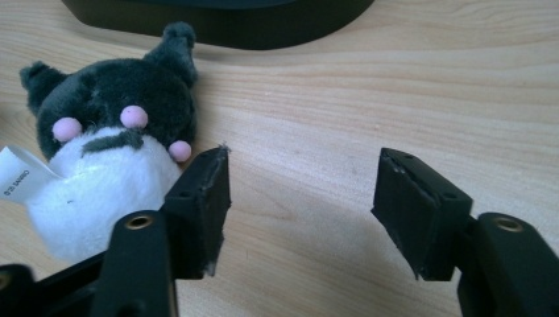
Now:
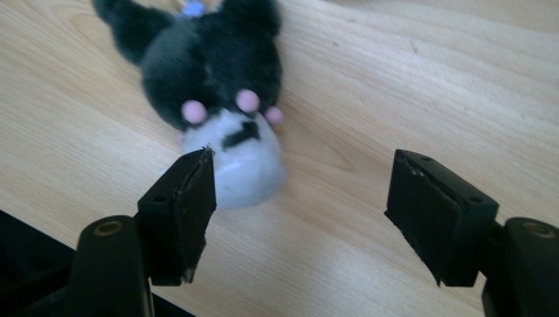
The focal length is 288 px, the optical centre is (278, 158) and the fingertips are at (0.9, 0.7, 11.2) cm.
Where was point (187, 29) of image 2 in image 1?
[87, 69]
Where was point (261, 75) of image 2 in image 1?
[160, 101]
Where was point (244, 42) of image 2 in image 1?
[141, 72]
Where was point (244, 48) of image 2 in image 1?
[140, 75]
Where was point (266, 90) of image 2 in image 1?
[166, 116]
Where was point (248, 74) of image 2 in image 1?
[140, 95]
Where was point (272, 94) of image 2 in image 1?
[174, 123]
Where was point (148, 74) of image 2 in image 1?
[41, 113]
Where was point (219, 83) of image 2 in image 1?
[104, 103]
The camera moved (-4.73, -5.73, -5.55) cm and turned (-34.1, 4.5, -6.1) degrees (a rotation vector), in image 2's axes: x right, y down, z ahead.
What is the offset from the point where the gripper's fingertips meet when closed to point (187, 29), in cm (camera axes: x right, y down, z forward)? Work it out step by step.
In image 1: (87, 69)
Lens distortion: small
Corrected for the turn = (87, 69) rotated by (34.1, -4.5, 6.1) degrees = (-49, -270)
Parallax in y = -270 - 29 = -299 px
Pixels from centre = -270 - 158 = -428 px
Depth = (focal length · move down - pixels from centre · move ahead) / parallax = (288 · (-5.73) - (-428) · (-5.55)) / (-299) = (-1650.24 - 2375.4) / (-299) = -4025.64 / (-299) = 13.5 cm
Right of the camera = (x - centre x) · depth / focal length = (187 - 278) · 13.5 / 288 = -4.3 cm
Down from the camera = (y - centre y) · depth / focal length = (29 - 158) · 13.5 / 288 = -6.0 cm
From the fingertips = (right, down, depth) - fingertips = (-4.3, -6.0, 13.5) - (0.9, 0.7, 11.2) = (-5.2, -6.7, 2.3) cm
Between the fingers? no
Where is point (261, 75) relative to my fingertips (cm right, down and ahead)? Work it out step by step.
In image 1: (160, 101)
Lens distortion: small
Corrected for the turn = (160, 101) rotated by (34.1, -4.5, 6.1) degrees = (96, -166)
Parallax in y = -166 - 75 = -241 px
Pixels from centre = -166 - 158 = -324 px
Depth = (focal length · move down - pixels from centre · move ahead) / parallax = (288 · (-5.73) - (-324) · (-5.55)) / (-241) = (-1650.24 - 1798.2) / (-241) = -3448.44 / (-241) = 14.3 cm
Right of the camera = (x - centre x) · depth / focal length = (261 - 278) · 14.3 / 288 = -0.8 cm
Down from the camera = (y - centre y) · depth / focal length = (75 - 158) · 14.3 / 288 = -4.1 cm
From the fingertips = (right, down, depth) - fingertips = (-0.8, -4.1, 14.3) - (0.9, 0.7, 11.2) = (-1.7, -4.8, 3.1) cm
Between the fingers? no
